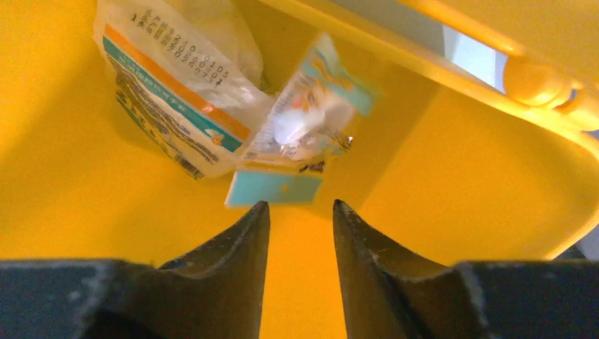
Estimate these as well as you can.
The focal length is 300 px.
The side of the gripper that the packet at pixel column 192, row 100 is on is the left.
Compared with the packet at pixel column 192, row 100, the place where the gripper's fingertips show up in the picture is lower.
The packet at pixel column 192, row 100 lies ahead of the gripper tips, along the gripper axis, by 1.5 in.
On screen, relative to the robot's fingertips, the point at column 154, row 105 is higher.
